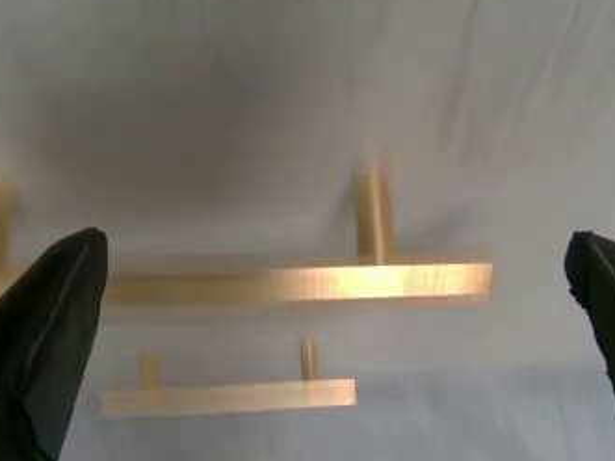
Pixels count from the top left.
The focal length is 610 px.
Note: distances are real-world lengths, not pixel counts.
Operator: Distance from point column 504, row 439 to point column 495, row 443?
Robot: 0.009 m
Operator: From the viewpoint of this shot, is point column 495, row 443 under 1 m away?
A. No B. Yes
Robot: B
Operator: Given 0.3 m, is point column 456, row 437 nearer the camera than that?
A. No B. Yes
Robot: A
Operator: Tell me the distance from the camera to point column 290, row 450.
A. 0.507 m B. 0.237 m
Robot: A
Operator: Could you estimate how far point column 469, row 450 is from the camera?
A. 1.201 m B. 0.787 m C. 0.516 m D. 1.833 m
Robot: C
Operator: Depth to point column 504, row 439, please.
A. 0.521 m B. 0.917 m
Robot: A
